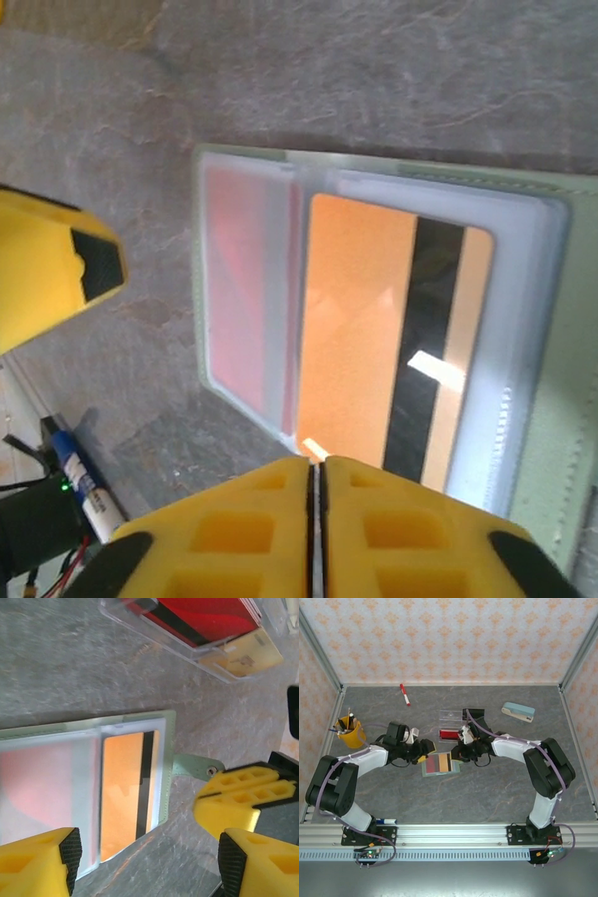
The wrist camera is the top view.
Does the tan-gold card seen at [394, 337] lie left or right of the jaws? Right
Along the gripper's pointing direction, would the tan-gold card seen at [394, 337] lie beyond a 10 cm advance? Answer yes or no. No
